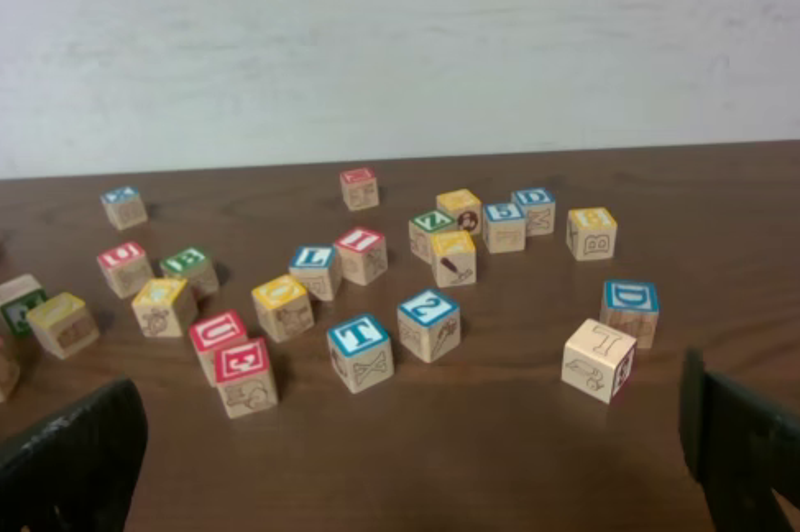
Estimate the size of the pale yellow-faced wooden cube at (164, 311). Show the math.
Real size ≈ 4.0 cm
Endpoints: (162, 280), (166, 335)
Size in pixels = sqrt((166 - 162)^2 + (335 - 280)^2) = 55 px
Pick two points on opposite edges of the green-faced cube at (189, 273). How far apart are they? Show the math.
Real size ≈ 3.8 cm
Endpoints: (180, 254), (202, 298)
Size in pixels = sqrt((202 - 180)^2 + (298 - 254)^2) = 49 px
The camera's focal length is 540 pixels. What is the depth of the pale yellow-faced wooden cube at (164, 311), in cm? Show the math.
Distance = focal length * real size / size in pixels = 540 * 4.0 / 55 = 39.3 cm
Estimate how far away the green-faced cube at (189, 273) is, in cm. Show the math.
Distance = focal length * real size / size in pixels = 540 * 3.8 / 49 = 41.9 cm
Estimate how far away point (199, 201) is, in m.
0.569
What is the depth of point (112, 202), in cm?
51.3
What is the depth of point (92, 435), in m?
0.077
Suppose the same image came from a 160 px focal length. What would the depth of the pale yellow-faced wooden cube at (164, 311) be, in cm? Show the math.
Distance = focal length * real size / size in pixels = 160 * 4.0 / 55 = 11.6 cm
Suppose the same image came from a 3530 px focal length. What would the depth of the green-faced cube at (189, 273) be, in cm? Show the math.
Distance = focal length * real size / size in pixels = 3530 * 3.8 / 49 = 273.8 cm
